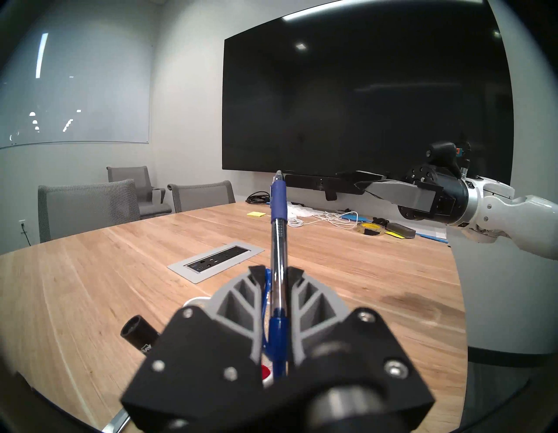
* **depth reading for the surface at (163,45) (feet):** 6.5
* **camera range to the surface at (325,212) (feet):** 3.9
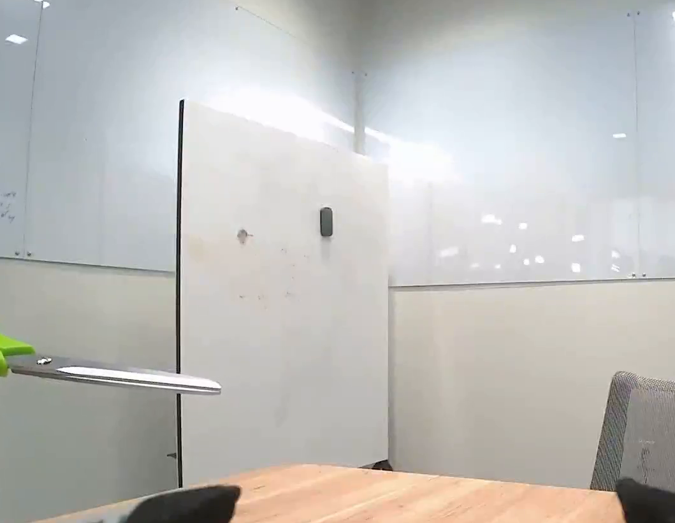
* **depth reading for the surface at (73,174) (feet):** 7.3
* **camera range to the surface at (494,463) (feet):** 9.2
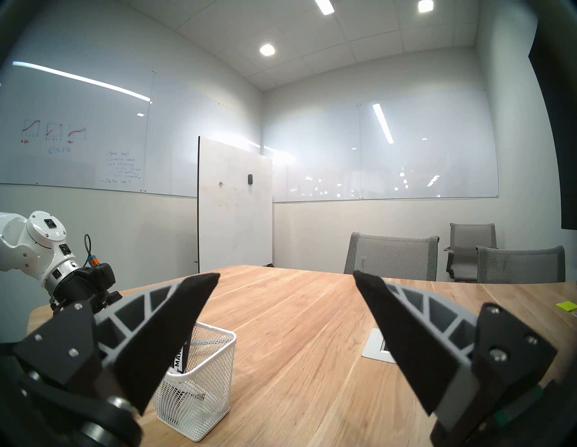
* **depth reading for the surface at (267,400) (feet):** 0.9
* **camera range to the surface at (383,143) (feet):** 8.2
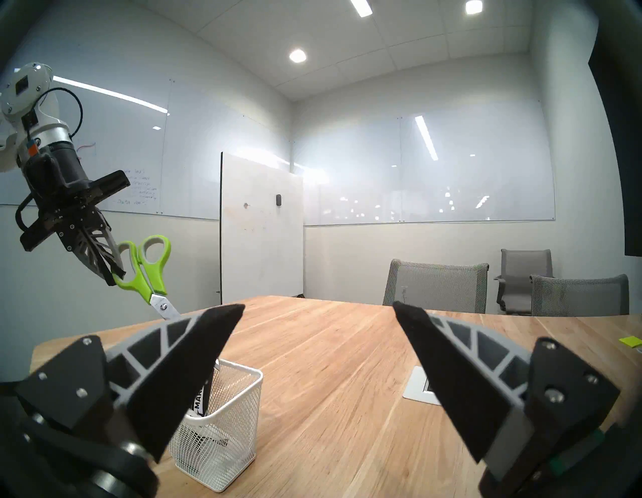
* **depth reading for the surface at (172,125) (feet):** 6.4
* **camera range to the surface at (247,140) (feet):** 8.8
